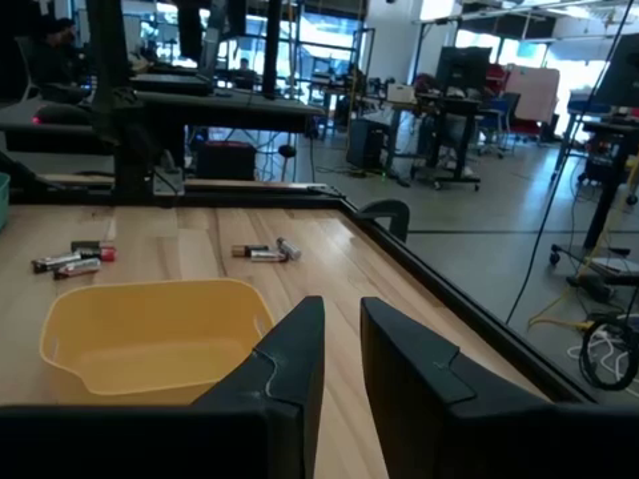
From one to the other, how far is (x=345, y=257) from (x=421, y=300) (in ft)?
0.434

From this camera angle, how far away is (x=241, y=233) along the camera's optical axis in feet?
2.095

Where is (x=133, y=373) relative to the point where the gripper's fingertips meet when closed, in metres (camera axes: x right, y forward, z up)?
(-0.151, 0.220, -0.085)

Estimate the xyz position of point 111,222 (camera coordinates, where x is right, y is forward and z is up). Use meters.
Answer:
(-0.304, 0.611, 0.024)

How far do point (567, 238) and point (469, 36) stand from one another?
2.789m

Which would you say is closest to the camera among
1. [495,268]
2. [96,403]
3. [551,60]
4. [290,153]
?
[96,403]

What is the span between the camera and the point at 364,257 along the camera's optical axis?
2.018 feet

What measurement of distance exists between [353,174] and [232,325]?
461.1 centimetres

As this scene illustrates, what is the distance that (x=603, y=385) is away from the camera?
180.5cm

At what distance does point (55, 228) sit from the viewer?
1.869 ft

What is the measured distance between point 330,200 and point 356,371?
1.556 feet

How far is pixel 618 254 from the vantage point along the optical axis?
3118mm

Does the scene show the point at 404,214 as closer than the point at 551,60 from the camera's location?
Yes

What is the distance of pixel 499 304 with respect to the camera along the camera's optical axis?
245.8 centimetres

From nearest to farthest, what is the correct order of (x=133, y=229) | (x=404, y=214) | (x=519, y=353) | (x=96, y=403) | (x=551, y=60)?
(x=96, y=403) → (x=519, y=353) → (x=133, y=229) → (x=404, y=214) → (x=551, y=60)

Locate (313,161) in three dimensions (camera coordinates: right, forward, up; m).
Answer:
(-0.080, 5.010, 0.897)

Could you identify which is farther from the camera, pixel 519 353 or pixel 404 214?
pixel 404 214

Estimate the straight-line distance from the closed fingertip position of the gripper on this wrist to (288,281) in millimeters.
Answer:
409

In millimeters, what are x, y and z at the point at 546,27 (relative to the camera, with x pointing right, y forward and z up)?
(2497, 4888, 2345)

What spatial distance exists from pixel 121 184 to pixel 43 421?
716 millimetres

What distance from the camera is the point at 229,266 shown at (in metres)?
0.533

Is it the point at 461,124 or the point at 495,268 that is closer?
the point at 495,268

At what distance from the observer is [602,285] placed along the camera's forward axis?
2.718m

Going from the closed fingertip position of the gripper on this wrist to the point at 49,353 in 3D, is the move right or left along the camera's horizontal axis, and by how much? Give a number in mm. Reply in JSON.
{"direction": "left", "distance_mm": 189}

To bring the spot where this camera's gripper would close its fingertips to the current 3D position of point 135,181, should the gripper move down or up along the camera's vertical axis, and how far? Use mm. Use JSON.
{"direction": "up", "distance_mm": 113}

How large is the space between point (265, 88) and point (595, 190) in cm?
445.8

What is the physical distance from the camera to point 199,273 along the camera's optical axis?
50.3 cm
